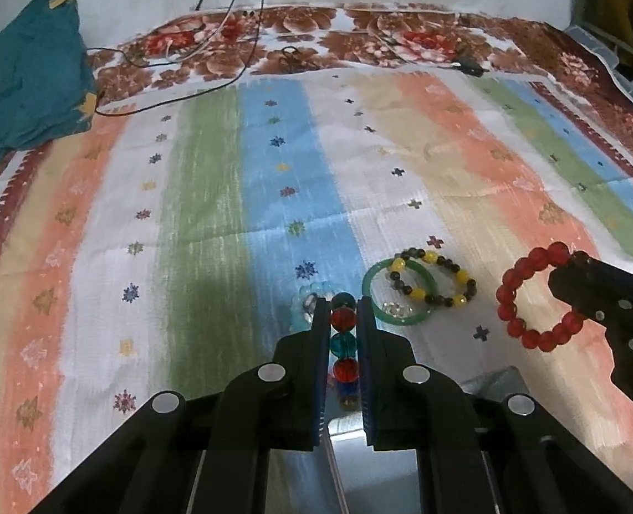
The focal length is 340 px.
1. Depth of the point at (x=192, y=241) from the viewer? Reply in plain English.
The z-distance from the camera to the point at (x=192, y=241) is 36.0 centimetres.
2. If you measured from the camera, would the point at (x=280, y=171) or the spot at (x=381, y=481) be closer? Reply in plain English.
Of the point at (x=280, y=171) and the spot at (x=381, y=481), nearest the camera position is the spot at (x=381, y=481).
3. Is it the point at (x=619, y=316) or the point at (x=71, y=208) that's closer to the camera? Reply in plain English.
Of the point at (x=619, y=316) and the point at (x=71, y=208), the camera is closer to the point at (x=619, y=316).
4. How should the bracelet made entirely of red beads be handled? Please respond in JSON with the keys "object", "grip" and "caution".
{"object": "red beaded bracelet", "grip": "Pinch a few beads gently and lift slowly.", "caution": "Avoid pulling hard, as the string holding the beads could break."}
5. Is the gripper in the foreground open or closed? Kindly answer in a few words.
Nearly closed, around some beads.
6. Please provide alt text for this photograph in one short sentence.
A black gripper holds colourful beads above a striped cloth on which other bracelets are visible.
